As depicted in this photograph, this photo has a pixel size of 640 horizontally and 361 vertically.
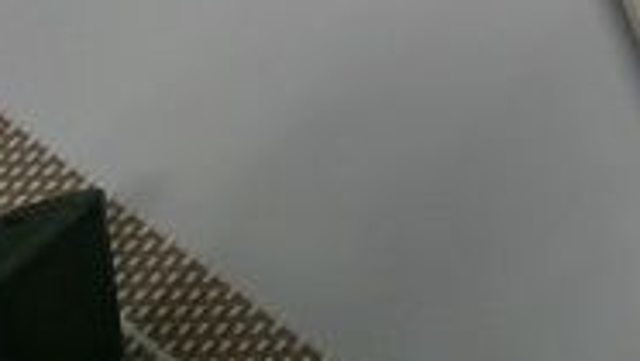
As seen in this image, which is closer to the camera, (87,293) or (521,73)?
(87,293)

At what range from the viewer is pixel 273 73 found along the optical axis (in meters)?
0.119

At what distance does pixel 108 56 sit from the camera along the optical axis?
0.406 feet

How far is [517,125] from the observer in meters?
0.111

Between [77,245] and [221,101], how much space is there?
42mm

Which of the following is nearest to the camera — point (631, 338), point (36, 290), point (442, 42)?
point (36, 290)

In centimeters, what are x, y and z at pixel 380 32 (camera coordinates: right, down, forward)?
(1.0, -2.4, 12.0)

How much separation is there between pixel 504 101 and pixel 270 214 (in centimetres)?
3.9

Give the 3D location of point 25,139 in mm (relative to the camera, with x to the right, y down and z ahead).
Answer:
(-44, -6, 119)

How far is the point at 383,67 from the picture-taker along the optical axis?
117 mm

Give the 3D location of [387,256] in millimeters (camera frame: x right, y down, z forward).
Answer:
(10, 11, 105)

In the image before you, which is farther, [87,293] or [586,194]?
[586,194]

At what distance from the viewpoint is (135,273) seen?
10.8 centimetres

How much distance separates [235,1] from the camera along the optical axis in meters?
0.125

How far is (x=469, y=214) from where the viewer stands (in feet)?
0.348

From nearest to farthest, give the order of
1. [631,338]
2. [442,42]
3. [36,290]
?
[36,290] → [631,338] → [442,42]

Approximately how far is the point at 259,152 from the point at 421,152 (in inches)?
0.95

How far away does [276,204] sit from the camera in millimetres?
110

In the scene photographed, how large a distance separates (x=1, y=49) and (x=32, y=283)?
0.065 meters

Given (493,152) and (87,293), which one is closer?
(87,293)

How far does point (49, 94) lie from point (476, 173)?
0.221 feet

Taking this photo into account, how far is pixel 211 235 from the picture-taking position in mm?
109
